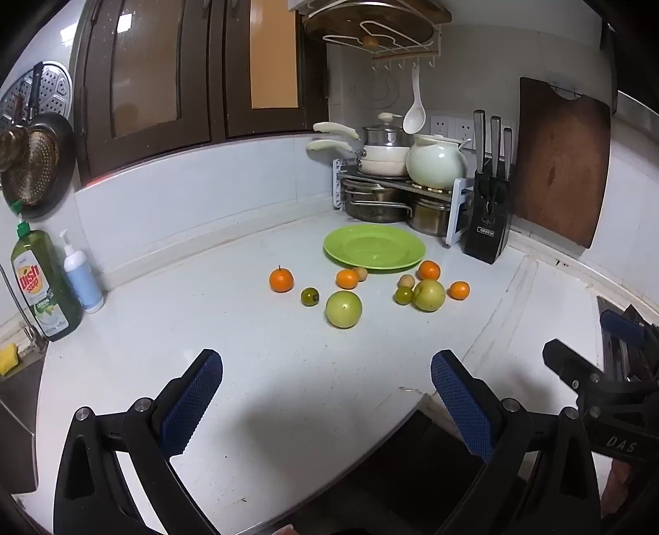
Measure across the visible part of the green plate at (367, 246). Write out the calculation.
Actual size ~ 22.3 cm
Edges: (323, 246), (425, 246)
Size in the image = 425 - 323 = 102 px
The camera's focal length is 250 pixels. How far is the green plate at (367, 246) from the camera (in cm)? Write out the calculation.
Distance = focal length * actual size / size in the image = 250 * 22.3 / 102 = 54.7 cm
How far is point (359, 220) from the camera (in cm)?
71.7
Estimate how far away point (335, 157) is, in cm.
74.0
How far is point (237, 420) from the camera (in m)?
0.228
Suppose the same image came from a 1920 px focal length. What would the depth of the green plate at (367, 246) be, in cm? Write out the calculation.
Distance = focal length * actual size / size in the image = 1920 * 22.3 / 102 = 419.8 cm
